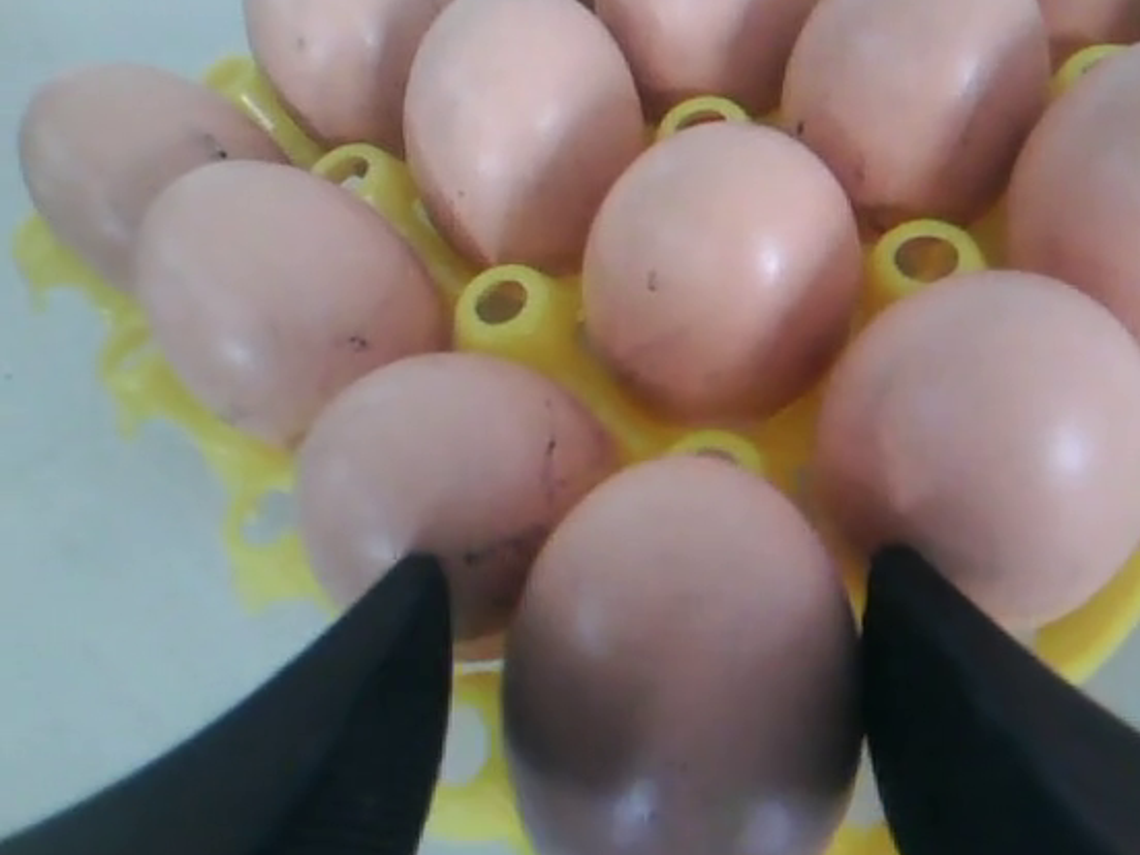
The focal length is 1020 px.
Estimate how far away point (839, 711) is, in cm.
10.5
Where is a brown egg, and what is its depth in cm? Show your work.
Location: (682, 653)
Edge pixels: (504, 673), (856, 673)
Apparent size = 856 - 504 = 352 px
Actual size ≈ 3.7 cm
Depth = focal length × actual size / apparent size = 1020 × 3.7 / 352 = 10.7 cm
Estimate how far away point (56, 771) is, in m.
0.191
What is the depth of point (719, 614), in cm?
10.1
